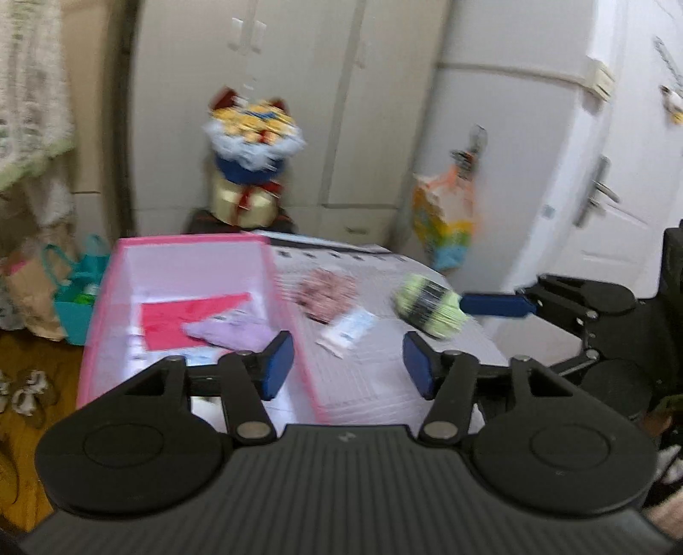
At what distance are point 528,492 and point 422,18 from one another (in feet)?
4.306

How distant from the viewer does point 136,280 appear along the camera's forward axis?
39.7 cm

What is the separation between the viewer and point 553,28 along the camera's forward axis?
54.3 centimetres

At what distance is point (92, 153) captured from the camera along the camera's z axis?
84.4cm

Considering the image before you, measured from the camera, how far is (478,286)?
939 mm

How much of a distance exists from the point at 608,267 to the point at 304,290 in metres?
1.166

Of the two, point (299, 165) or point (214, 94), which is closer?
point (214, 94)

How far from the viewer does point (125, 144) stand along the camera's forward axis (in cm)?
86.4

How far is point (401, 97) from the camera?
1080 mm

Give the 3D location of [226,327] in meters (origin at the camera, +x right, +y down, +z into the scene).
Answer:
(-0.144, 0.078, 0.366)

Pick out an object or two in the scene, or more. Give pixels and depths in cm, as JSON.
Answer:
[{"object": "red sheet", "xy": [188, 316], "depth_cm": 41.6}, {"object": "purple plush toy", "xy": [233, 333], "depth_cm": 35.9}, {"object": "green yarn ball", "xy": [429, 310], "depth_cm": 48.5}, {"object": "pink fluffy scrunchie", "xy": [327, 293], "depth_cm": 49.7}, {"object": "striped bedsheet", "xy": [376, 376], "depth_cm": 42.0}, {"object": "small white packet", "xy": [348, 329], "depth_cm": 45.6}]

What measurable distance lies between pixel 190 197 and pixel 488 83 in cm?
107.6

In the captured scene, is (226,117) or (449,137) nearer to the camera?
(226,117)

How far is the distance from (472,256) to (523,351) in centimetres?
48.2

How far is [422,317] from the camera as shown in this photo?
49.5 cm

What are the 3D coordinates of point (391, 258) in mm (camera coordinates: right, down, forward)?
(105, -10, 718)

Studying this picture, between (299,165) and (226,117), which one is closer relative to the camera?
(226,117)

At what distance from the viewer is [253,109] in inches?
30.01
